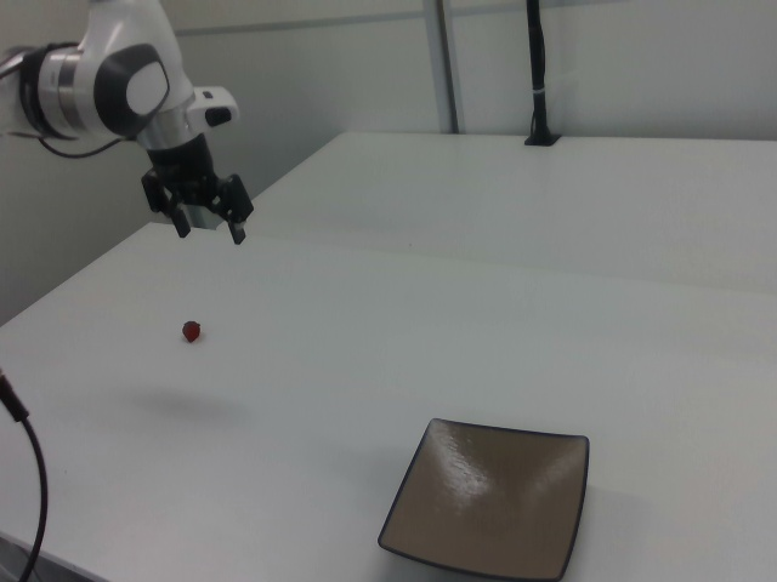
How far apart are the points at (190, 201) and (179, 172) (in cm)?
7.1
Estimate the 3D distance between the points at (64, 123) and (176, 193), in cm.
21.2
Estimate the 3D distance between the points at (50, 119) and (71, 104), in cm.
3.8
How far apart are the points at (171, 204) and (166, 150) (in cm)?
9.5
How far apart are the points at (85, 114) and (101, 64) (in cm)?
5.5
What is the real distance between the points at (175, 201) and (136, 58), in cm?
24.8
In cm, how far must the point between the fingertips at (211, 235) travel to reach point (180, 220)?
5.0
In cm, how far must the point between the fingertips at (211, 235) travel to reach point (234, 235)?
5.2
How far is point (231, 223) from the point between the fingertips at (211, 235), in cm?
6.2
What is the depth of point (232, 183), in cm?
97.1
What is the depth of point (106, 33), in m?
0.80
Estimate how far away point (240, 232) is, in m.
1.02
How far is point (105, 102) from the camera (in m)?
0.77
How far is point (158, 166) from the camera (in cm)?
94.6
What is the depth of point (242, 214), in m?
0.99
